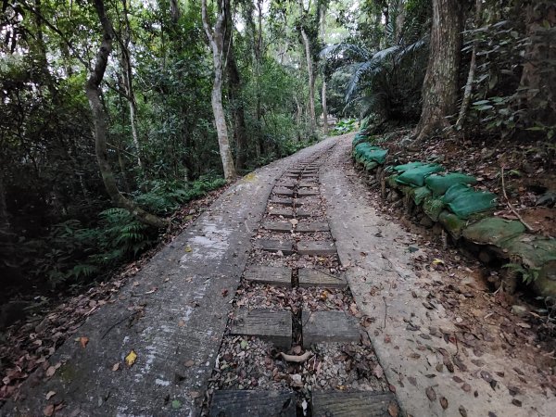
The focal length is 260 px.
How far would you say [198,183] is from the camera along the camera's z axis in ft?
18.7

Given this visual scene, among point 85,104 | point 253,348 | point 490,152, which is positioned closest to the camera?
point 253,348

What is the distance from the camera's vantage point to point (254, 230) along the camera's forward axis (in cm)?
359

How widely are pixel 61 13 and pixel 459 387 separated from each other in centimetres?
1018

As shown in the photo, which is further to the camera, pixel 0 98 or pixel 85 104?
pixel 85 104

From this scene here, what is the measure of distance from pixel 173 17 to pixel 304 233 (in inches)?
280

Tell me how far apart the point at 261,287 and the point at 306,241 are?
1029mm

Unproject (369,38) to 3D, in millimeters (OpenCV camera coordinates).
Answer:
(3567, -6646, 10320)

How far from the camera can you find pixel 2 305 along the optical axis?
253 centimetres

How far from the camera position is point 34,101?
14.6 ft

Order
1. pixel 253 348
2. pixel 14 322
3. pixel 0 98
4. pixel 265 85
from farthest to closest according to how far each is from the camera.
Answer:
pixel 265 85
pixel 0 98
pixel 14 322
pixel 253 348

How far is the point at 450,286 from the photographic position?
7.36 ft

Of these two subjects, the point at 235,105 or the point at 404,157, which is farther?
the point at 235,105

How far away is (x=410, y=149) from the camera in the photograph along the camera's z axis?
460cm

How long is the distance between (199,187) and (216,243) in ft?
8.30

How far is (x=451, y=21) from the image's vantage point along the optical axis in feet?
14.3

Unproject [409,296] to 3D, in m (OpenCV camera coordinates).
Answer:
(1.09, 0.73, 2.20)

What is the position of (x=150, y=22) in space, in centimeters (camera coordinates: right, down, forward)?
(-316, -461, 655)

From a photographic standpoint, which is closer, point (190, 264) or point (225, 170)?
point (190, 264)

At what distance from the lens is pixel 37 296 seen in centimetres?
302

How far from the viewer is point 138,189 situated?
608 centimetres

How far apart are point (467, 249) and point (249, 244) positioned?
2266 mm

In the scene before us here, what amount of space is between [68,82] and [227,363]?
22.4ft
